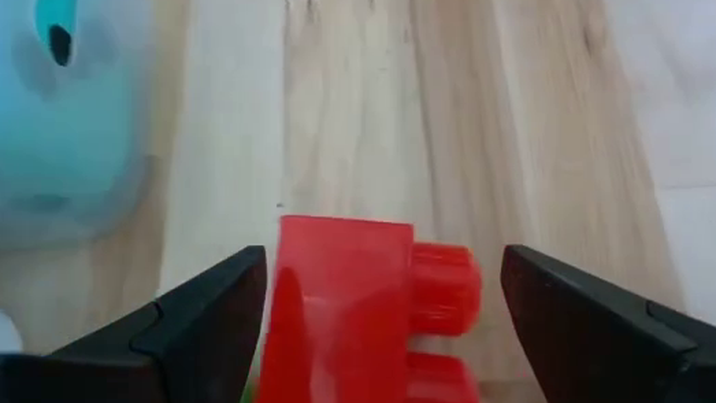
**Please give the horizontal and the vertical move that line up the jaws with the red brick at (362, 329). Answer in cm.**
0.7 centimetres left, 1.8 centimetres down

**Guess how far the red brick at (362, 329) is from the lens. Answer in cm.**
11.5 centimetres

